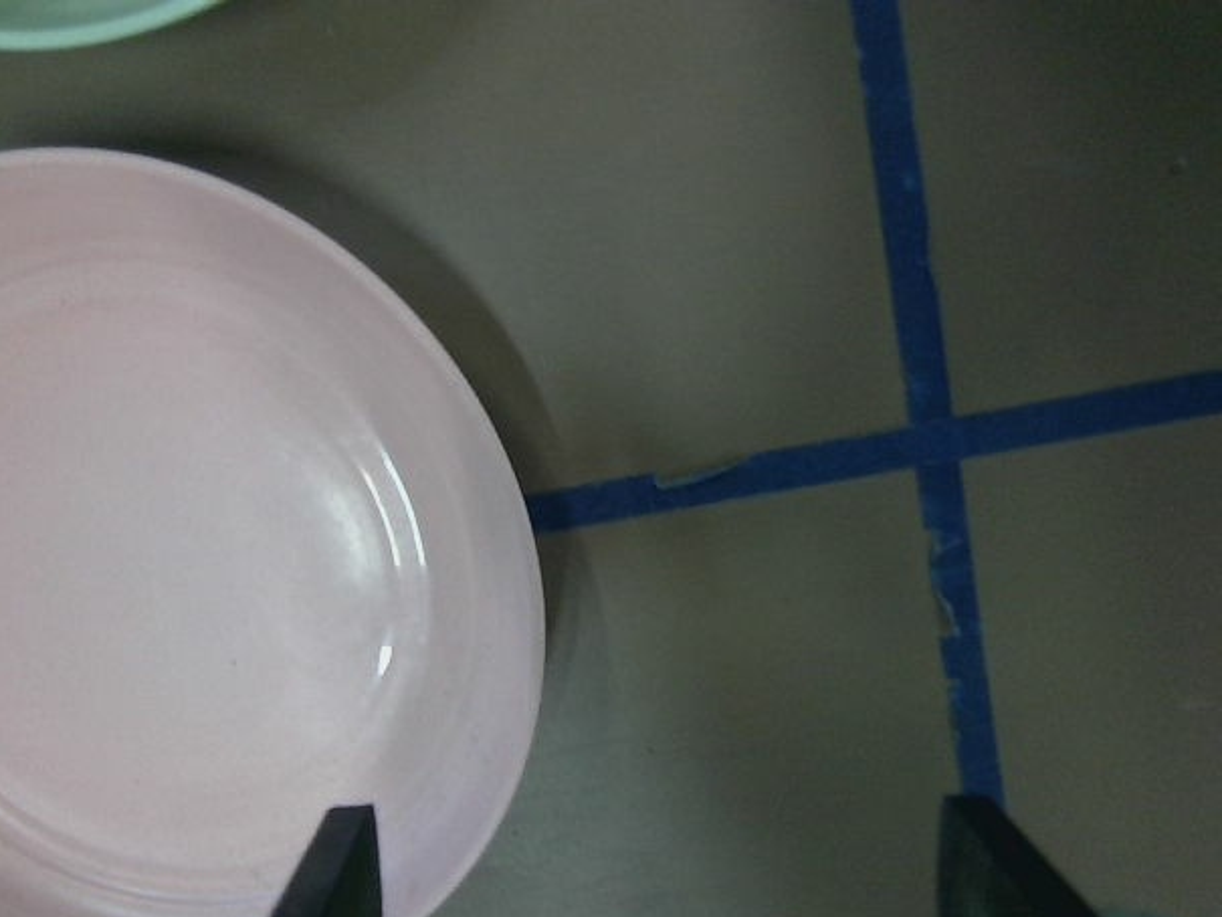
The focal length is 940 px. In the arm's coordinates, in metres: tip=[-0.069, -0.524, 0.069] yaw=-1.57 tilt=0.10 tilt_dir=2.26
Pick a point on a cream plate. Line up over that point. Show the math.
Cream plate: at (237, 576)
Spot straight below the gripper: (655, 670)
Gap right in the picture ≈ -0.102 m
Gap up in the picture ≈ 0.025 m
Picture right, in the arm's axes = (cos(yaw), sin(yaw)) = (cos(-1.57), sin(-1.57)) = (0.001, -1.000)
Picture up, in the arm's axes = (-sin(yaw), cos(yaw)) = (1.000, 0.001)
Move = gap right × picture right + gap up × picture up = -0.102 × (0.001, -1.000) + 0.025 × (1.000, 0.001) = (0.025, 0.102) m
Target = tip + move = (-0.069, -0.524) + (0.025, 0.102) = (-0.044, -0.422) m
Distance to move = √(0.025² + 0.102²) = 0.105 m
Lined up before the move (within 0.02 m)? 0.105 ≥ 0.02, so no
